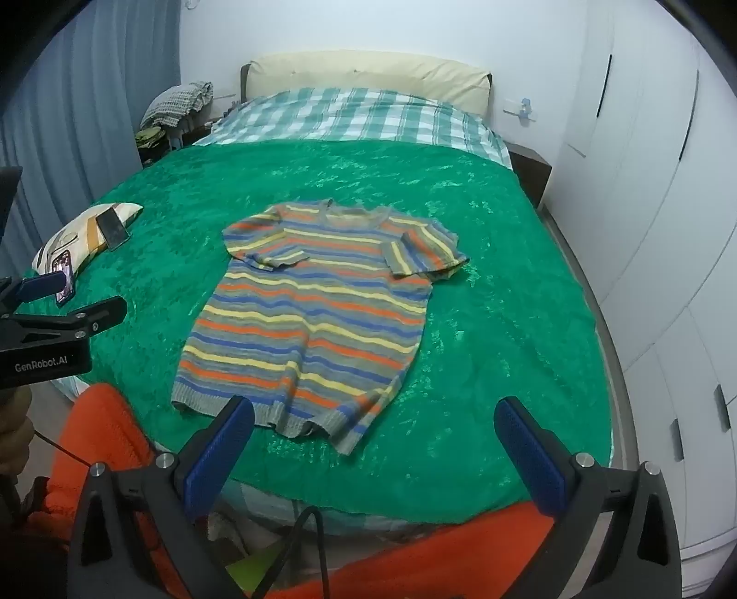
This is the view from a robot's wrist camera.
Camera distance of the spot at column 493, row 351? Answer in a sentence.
The spot at column 493, row 351 has a depth from the camera of 15.3in.

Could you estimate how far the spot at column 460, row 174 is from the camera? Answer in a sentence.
Looking through the camera, the spot at column 460, row 174 is about 32.5in away.

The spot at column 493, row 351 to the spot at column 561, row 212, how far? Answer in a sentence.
The distance from the spot at column 493, row 351 to the spot at column 561, row 212 is 67.7in.

